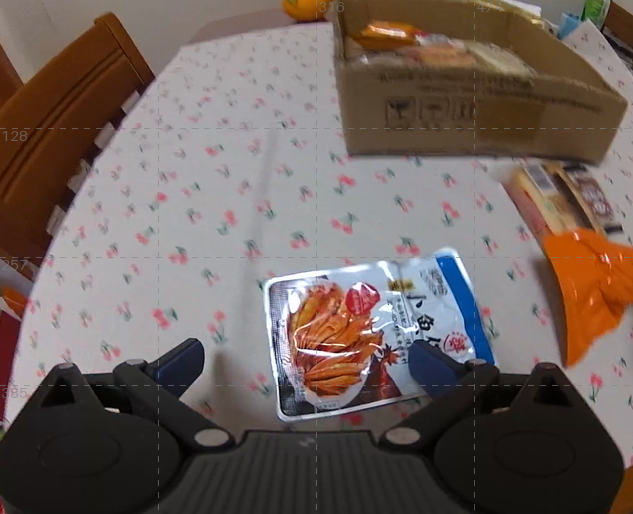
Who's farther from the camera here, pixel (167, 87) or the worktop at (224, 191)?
Pixel (167, 87).
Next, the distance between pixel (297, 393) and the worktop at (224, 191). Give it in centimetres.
15.5 centimeters.
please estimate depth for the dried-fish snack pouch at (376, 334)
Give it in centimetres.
16.3 centimeters.
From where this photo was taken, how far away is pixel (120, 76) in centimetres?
38.5 centimeters.
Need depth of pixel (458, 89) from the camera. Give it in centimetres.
17.7 centimeters.
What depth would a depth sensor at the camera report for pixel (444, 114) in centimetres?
19.5 centimeters.
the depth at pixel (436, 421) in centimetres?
6.3 centimeters.
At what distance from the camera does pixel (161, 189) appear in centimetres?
24.5 centimeters.
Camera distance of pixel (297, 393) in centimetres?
15.1 centimeters.
